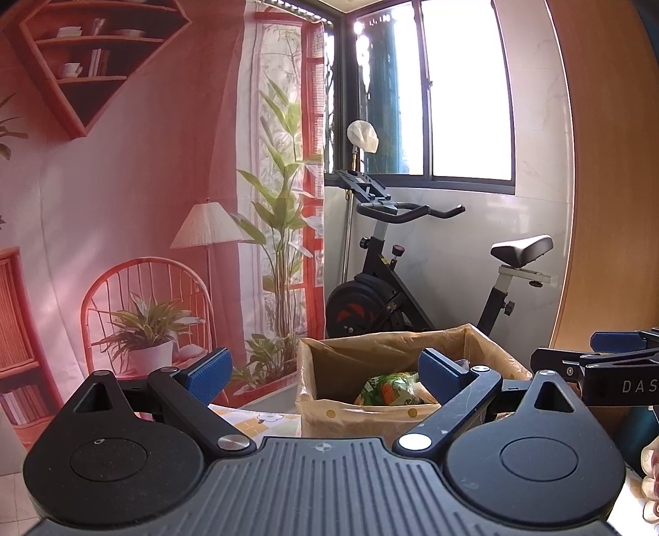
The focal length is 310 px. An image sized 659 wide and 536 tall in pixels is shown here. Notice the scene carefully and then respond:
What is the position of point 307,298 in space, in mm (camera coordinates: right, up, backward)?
(-66, -74, -1179)

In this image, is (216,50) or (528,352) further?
(528,352)

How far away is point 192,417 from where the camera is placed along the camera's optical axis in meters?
0.068

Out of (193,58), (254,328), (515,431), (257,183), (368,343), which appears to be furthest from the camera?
(254,328)

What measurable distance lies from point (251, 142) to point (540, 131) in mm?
1137

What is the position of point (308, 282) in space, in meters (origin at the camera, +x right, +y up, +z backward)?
(-0.059, -0.014, -1.175)

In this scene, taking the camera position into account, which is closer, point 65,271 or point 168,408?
point 168,408

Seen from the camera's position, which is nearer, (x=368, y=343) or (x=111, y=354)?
(x=368, y=343)

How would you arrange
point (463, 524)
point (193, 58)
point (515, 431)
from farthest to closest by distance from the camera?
point (193, 58) > point (515, 431) > point (463, 524)

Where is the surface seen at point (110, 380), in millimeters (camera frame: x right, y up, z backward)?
(-69, -33, -78)

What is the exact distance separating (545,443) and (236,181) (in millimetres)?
932

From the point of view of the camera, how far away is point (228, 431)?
6.5cm

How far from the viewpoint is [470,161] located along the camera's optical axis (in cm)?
132.8

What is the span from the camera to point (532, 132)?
961 mm

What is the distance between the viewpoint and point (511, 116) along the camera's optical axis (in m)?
1.041

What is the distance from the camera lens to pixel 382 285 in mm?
1336

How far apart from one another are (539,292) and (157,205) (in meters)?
1.403

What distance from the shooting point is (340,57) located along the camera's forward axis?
160.5 cm

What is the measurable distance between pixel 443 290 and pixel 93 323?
4.654 ft

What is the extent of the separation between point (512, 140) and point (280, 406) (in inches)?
59.31

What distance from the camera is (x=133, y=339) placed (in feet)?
2.319

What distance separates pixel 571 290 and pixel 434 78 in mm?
1352

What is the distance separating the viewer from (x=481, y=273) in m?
1.252
